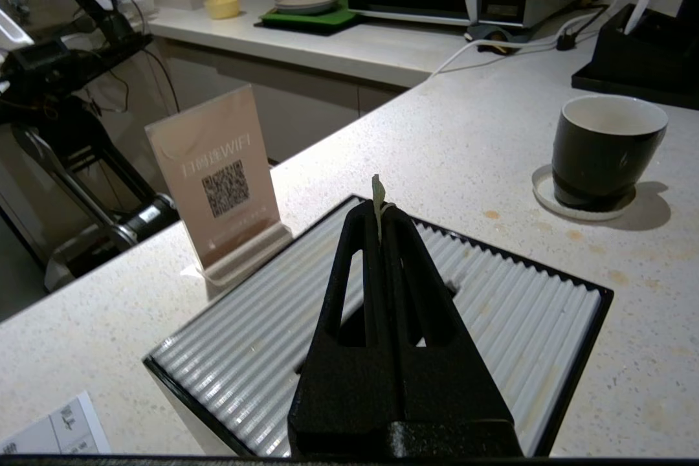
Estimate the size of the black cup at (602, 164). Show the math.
Actual size ~ 12.1 cm
Endpoints: (592, 211), (619, 95)
Size in the image = sqrt((619 - 592)**2 + (211 - 95)**2) = 119 px
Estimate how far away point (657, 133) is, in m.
0.368
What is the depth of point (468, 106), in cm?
66.5
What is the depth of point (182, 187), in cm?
35.6
